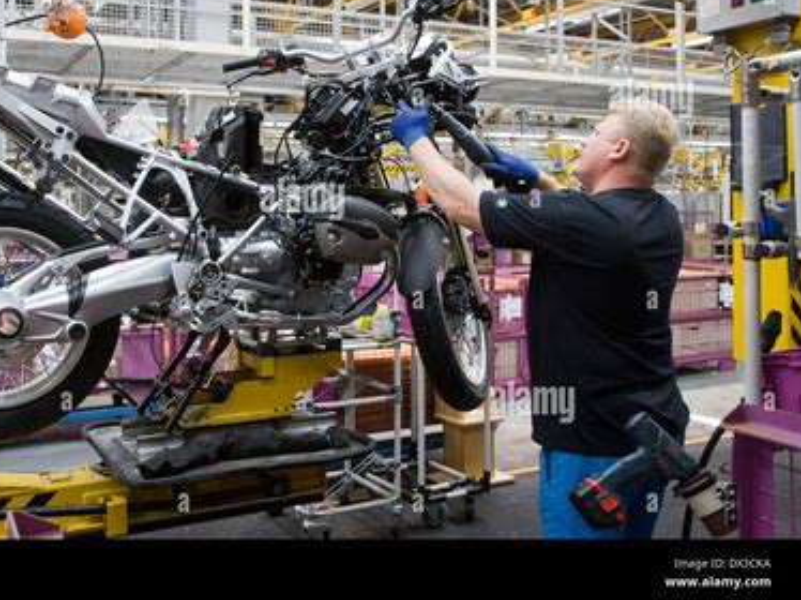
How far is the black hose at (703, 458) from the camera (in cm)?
227.8
